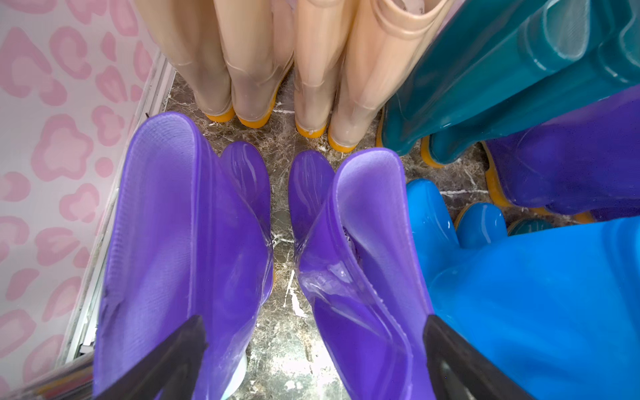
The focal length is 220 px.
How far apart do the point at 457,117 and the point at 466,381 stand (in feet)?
0.824

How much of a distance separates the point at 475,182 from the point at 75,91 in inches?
26.97

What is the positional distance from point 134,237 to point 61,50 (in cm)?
37.4

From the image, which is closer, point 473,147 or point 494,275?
point 494,275

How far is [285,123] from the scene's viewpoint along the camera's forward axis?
42.0 centimetres

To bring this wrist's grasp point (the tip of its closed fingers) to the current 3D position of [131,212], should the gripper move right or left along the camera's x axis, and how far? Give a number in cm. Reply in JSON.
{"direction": "left", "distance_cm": 9.8}

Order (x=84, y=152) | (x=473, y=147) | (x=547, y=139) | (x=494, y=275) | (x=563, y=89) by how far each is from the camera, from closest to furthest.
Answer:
(x=563, y=89)
(x=494, y=275)
(x=547, y=139)
(x=84, y=152)
(x=473, y=147)

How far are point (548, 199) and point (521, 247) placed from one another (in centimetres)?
22.0

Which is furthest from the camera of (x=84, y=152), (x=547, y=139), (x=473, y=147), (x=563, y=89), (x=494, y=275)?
(x=473, y=147)

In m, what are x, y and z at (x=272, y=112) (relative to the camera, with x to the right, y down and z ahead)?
(-0.075, -0.154, 0.422)

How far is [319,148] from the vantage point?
0.416m

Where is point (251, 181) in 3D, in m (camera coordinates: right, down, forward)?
(-0.096, -0.027, 0.350)

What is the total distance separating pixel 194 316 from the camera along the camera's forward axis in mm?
95

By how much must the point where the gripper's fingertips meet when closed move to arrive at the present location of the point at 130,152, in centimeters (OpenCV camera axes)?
(-9.8, -7.4, 2.6)

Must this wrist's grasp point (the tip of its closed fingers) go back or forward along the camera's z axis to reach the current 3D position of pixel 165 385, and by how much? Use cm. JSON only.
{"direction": "back", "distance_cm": 2.4}

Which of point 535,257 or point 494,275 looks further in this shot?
point 494,275

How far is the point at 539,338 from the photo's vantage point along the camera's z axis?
0.205 meters

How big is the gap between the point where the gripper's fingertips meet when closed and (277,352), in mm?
312

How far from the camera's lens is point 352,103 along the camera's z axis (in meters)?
0.275

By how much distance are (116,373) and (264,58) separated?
30.4 centimetres

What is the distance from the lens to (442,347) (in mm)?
81

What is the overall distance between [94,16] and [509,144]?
0.692 meters

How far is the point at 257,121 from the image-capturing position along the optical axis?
0.390 metres

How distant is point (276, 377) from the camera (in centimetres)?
34.2

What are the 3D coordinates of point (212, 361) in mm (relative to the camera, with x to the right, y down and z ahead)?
(-49, 75, 111)

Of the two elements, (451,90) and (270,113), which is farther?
(270,113)

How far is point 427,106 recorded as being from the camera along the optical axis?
11.15 inches
